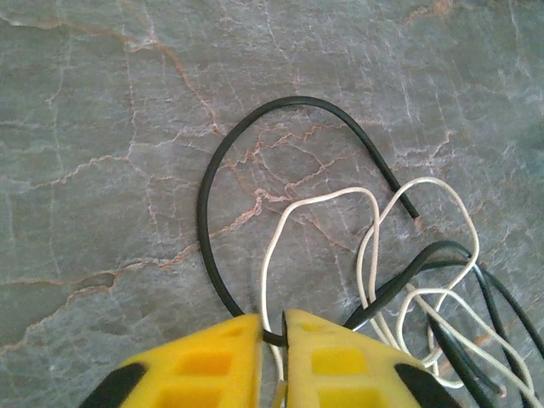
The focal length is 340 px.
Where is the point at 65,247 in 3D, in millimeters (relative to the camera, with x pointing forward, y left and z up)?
(96, 59, -12)

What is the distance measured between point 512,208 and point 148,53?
0.188 m

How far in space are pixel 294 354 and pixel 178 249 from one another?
5.5 centimetres

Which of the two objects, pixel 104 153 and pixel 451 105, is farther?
pixel 451 105

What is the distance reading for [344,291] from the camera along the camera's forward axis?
0.128 meters

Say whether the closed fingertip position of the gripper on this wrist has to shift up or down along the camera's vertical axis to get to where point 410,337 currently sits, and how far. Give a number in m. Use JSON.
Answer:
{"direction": "down", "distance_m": 0.020}

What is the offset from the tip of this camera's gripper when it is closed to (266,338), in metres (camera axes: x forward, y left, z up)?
(0.012, 0.002, -0.008)

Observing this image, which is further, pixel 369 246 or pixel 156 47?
pixel 369 246

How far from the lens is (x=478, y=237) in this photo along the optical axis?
6.33 inches

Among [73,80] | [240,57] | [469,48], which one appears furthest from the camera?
[469,48]

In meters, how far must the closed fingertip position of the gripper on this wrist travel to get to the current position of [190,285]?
0.031

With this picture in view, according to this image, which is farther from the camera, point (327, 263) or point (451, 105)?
point (451, 105)

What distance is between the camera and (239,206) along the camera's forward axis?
0.117 metres

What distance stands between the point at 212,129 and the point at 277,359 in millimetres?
82

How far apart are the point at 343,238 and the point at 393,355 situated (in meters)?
0.068

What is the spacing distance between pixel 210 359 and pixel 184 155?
2.61 inches

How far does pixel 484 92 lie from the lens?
0.591 feet

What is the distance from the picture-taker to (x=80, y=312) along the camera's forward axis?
0.310 ft

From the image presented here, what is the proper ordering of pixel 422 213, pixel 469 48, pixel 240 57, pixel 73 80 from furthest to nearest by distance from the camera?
pixel 469 48
pixel 422 213
pixel 240 57
pixel 73 80

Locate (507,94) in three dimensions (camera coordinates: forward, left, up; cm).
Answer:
(18.7, -13.5, 6.2)

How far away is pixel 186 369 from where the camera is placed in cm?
7.2

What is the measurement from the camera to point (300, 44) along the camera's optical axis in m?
0.138

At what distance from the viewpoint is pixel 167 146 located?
0.111 meters

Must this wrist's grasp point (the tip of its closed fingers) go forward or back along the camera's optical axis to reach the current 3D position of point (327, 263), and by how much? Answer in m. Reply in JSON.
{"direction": "forward", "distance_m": 0.034}

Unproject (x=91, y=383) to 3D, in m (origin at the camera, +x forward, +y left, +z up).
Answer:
(0.093, 0.050, -0.050)

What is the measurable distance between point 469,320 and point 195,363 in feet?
0.436

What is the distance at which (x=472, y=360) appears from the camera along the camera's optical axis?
5.68 inches
